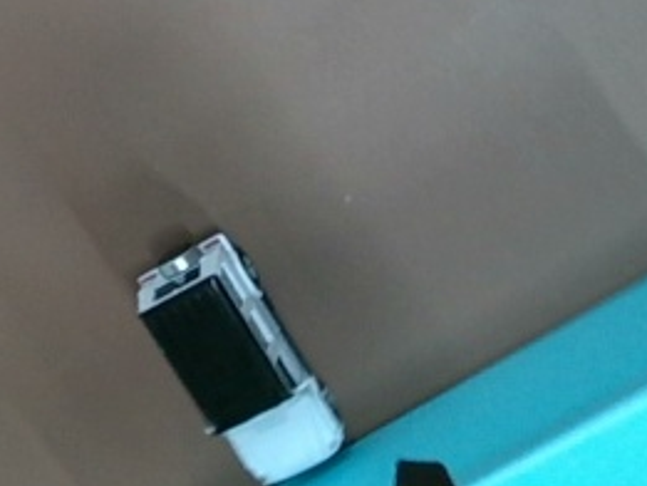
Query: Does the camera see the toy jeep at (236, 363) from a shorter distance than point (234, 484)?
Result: yes
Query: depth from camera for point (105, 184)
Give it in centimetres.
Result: 47.1
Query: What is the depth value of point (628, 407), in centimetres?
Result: 39.6
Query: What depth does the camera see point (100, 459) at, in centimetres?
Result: 51.7
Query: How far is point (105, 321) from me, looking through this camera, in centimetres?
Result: 49.4
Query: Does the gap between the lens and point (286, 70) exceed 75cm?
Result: no
